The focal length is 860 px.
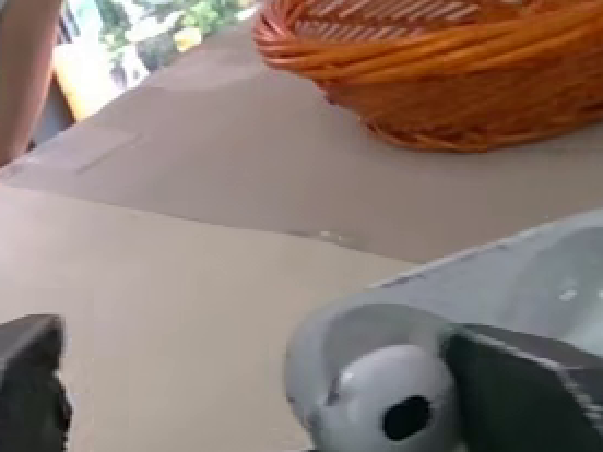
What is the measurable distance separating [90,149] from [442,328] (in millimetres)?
558

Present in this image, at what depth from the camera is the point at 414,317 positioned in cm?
11.2

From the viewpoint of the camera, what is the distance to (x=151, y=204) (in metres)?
0.511

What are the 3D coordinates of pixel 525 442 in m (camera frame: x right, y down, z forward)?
(0.023, 0.022, 0.091)

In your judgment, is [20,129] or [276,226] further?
[20,129]

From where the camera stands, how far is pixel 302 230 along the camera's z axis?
42.6 cm

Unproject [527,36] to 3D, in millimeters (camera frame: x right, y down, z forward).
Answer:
(92, -78, 365)

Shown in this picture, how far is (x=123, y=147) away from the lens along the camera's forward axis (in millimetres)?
616

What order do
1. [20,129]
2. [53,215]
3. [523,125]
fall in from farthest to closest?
[20,129] > [53,215] > [523,125]

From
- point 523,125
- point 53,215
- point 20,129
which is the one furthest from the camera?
point 20,129

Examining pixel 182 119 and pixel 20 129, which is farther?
pixel 20 129

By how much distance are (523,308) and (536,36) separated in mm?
273

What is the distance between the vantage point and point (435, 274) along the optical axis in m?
0.113

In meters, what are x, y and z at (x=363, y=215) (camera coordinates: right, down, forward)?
(0.029, -0.005, 0.421)

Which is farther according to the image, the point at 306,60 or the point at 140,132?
the point at 140,132

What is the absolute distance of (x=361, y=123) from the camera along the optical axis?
0.511 meters

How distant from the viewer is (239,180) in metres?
0.500

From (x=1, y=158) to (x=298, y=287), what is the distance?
841mm

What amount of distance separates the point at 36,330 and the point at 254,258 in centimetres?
31.3

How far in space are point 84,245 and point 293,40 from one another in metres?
0.167

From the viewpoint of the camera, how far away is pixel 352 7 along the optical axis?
56.7 centimetres

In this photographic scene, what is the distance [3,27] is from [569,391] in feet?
3.633

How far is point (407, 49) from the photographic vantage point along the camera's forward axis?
1.282 feet
